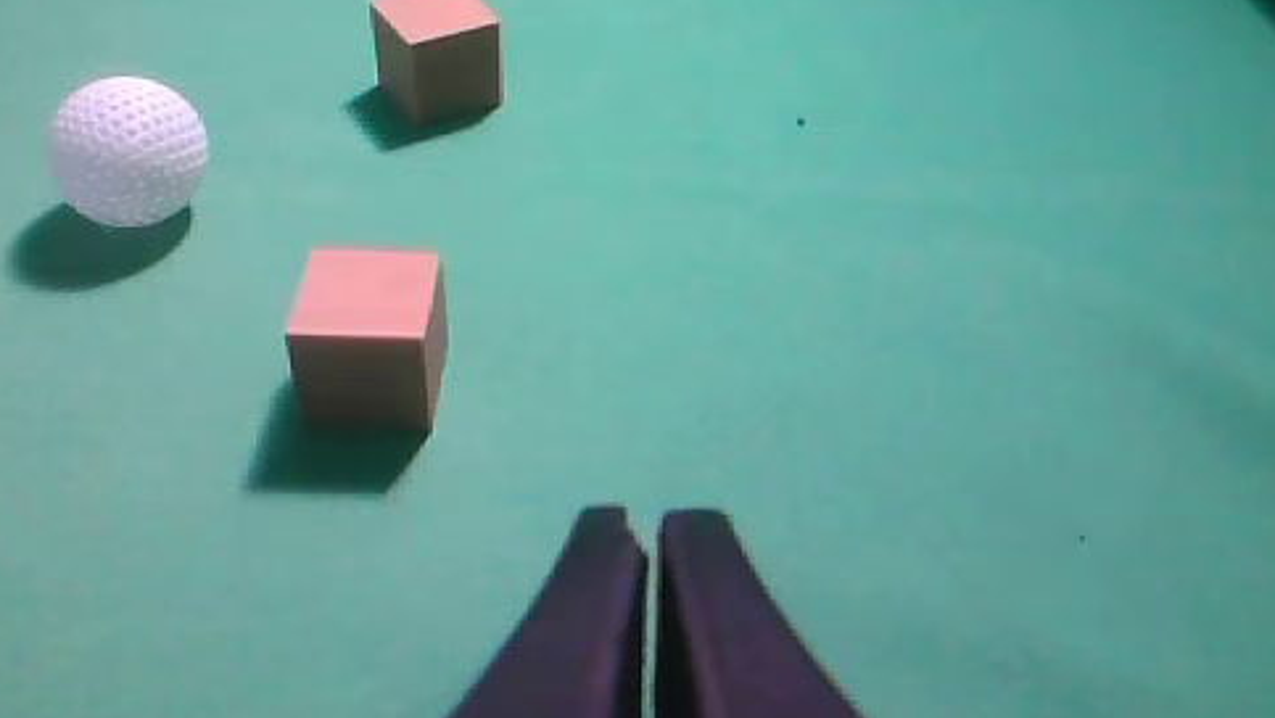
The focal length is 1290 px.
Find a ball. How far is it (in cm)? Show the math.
Pixel: (130, 143)
Edge pixels: (129, 77), (129, 225)
Size in pixels = 225 − 77 = 148 px
Actual size ≈ 3.9 cm
Distance = focal length × actual size ÷ size in pixels = 1290 × 3.9 ÷ 148 = 34.0 cm
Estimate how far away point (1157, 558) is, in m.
0.280
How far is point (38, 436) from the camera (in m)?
0.295
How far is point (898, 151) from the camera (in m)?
0.397
